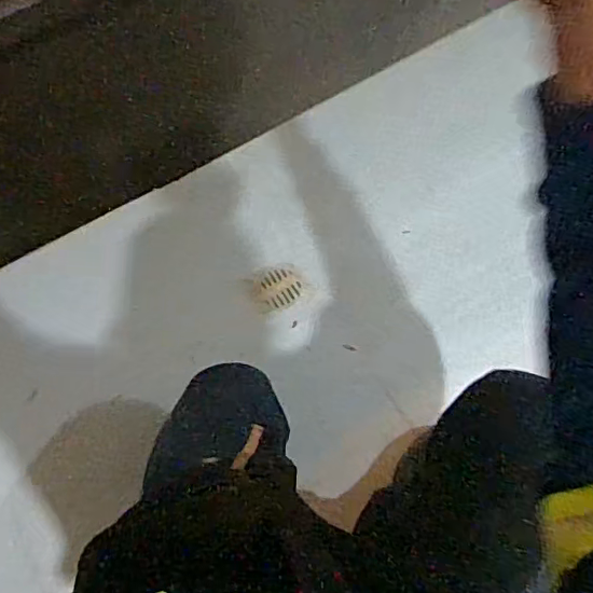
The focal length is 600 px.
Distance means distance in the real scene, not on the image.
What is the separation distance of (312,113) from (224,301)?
0.381 m

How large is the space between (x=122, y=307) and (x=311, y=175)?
1.375 feet

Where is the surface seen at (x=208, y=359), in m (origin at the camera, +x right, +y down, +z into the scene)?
(-0.146, 0.104, 1.001)

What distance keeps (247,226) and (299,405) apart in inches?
12.66

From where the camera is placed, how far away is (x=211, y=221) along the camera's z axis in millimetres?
1044

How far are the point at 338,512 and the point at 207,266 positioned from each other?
0.449m

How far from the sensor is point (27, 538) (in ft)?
2.989

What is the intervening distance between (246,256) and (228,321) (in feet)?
0.392

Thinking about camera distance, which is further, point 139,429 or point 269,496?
point 139,429

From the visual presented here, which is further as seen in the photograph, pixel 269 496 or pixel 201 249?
pixel 201 249

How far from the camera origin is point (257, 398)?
75.5cm

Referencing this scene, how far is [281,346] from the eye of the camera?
101.1 centimetres

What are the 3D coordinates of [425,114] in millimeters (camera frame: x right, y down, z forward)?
(220, -311, 1037)

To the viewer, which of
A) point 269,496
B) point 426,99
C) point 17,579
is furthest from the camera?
point 426,99

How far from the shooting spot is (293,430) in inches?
37.64

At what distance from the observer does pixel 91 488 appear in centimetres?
94.3

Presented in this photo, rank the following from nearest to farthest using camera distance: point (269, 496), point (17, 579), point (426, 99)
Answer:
1. point (269, 496)
2. point (17, 579)
3. point (426, 99)

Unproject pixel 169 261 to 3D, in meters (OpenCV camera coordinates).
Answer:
(-0.216, -0.060, 1.024)

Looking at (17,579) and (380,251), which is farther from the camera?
(380,251)

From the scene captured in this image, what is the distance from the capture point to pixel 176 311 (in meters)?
1.012

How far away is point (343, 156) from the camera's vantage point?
1.101 m

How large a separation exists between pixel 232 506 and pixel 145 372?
53.8cm

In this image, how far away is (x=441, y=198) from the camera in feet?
3.390
